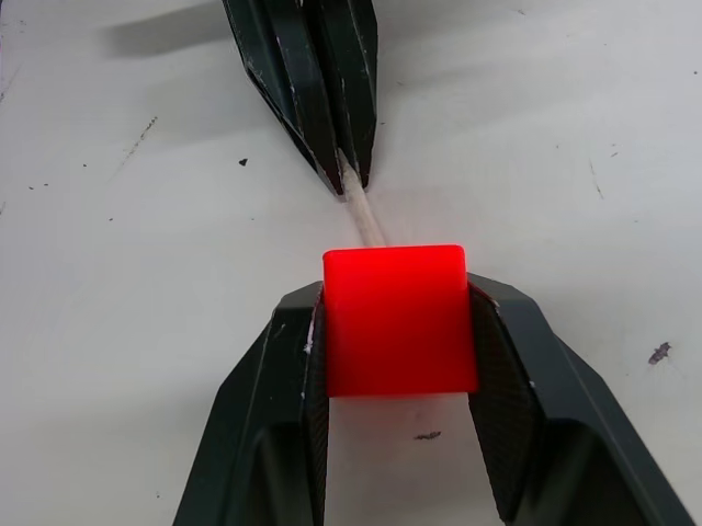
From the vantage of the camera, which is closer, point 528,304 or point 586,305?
point 528,304

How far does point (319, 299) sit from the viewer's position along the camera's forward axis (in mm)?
82

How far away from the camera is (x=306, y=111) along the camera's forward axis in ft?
0.348

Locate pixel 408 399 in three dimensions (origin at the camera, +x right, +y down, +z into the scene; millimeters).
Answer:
(13, 32, 97)

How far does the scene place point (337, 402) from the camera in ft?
0.318

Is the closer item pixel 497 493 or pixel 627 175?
pixel 497 493

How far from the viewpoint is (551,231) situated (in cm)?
11.1

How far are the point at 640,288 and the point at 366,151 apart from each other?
0.077 m

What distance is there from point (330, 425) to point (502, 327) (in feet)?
0.152

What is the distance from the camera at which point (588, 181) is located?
11.6 cm

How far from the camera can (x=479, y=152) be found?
118 mm

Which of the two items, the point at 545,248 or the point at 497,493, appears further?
the point at 545,248

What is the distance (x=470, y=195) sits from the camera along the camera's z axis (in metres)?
0.114

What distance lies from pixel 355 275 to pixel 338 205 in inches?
1.41

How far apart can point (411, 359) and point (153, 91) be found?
0.112 meters

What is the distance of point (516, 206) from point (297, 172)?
5.9 centimetres

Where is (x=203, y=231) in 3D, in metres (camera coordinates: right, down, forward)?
(-0.039, -0.007, 0.114)

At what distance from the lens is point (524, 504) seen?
2.55 inches

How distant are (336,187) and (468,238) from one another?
0.121 feet

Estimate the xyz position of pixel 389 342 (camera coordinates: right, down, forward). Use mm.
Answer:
(7, 16, 81)

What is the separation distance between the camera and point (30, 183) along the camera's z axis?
0.398ft
